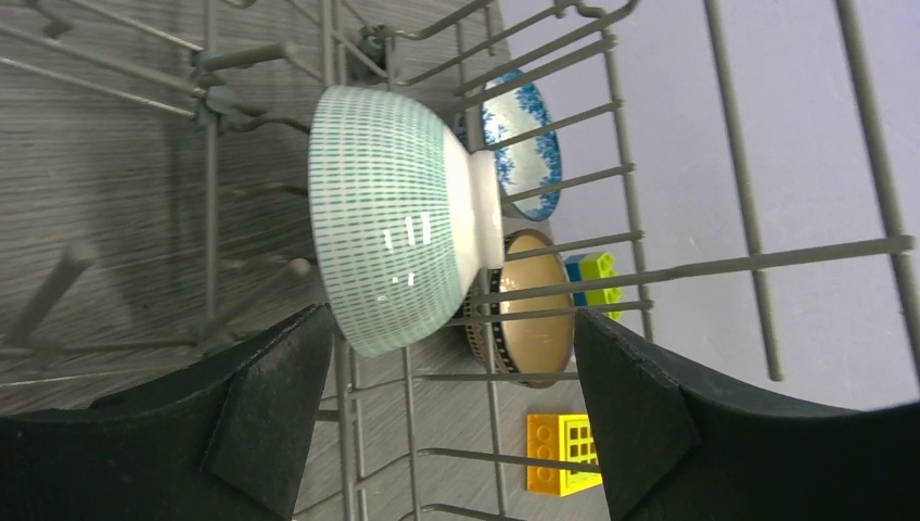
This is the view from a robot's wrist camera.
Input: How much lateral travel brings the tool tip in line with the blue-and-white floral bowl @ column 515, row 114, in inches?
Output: My estimate is 2 inches right.
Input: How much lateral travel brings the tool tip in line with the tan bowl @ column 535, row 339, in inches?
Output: My estimate is 2 inches right.
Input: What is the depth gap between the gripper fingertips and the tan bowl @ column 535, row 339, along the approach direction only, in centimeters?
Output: 10 centimeters or so.
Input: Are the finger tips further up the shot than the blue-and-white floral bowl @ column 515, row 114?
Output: No.
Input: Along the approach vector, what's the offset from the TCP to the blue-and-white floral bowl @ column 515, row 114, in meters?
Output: 0.26 meters ahead.
